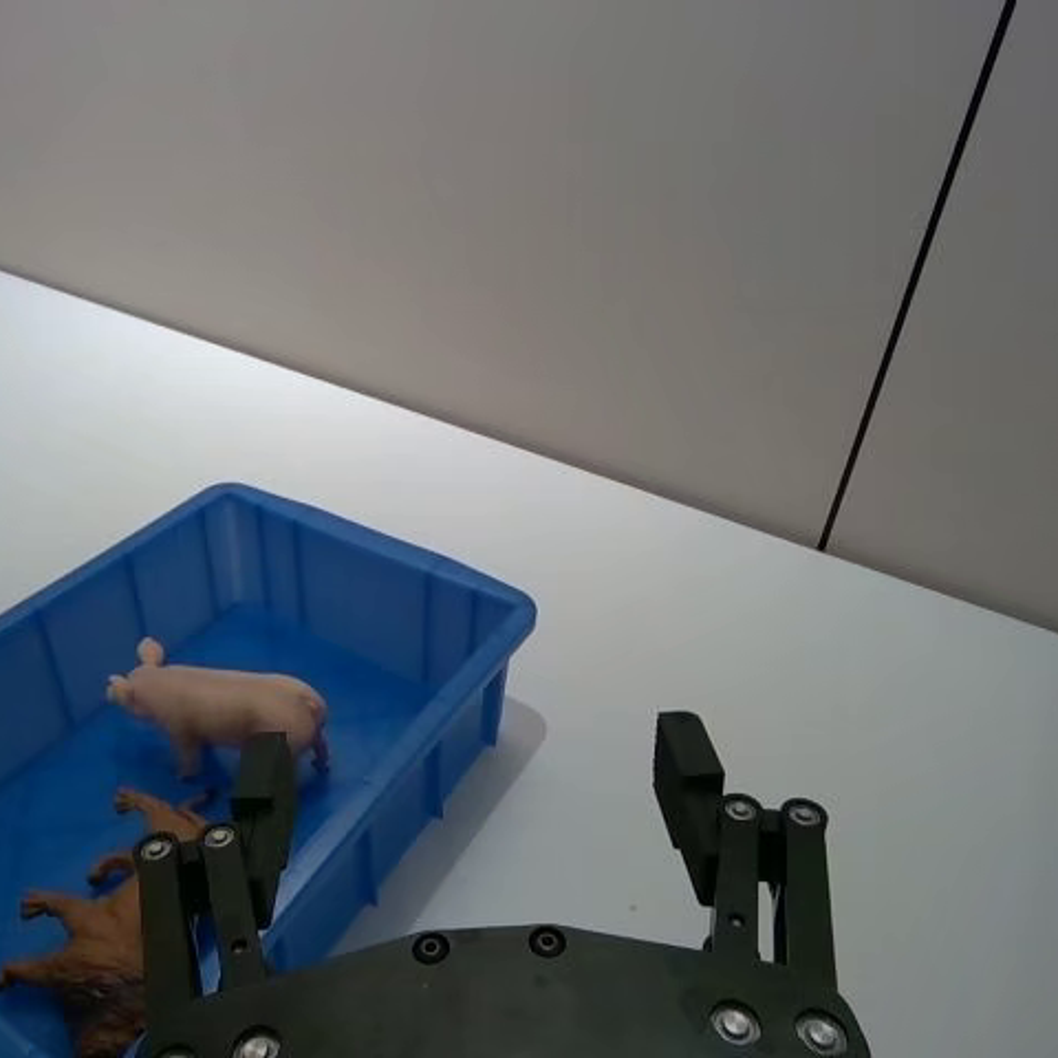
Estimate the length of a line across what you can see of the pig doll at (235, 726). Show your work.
Real span ≈ 9.2 cm
Edge pixels: (108, 691), (326, 752)
Span in the image = sqrt((326 - 108)^2 + (752 - 691)^2) = 226 px
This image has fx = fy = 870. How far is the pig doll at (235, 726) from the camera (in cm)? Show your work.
Distance from the camera = focal length * real span / span in the image = 870 * 9.2 / 226 = 35.4 cm
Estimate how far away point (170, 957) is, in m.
0.121
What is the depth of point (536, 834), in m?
0.353
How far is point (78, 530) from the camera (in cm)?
52.4
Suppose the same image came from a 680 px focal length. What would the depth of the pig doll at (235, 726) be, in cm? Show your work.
Distance from the camera = focal length * real span / span in the image = 680 * 9.2 / 226 = 27.7 cm
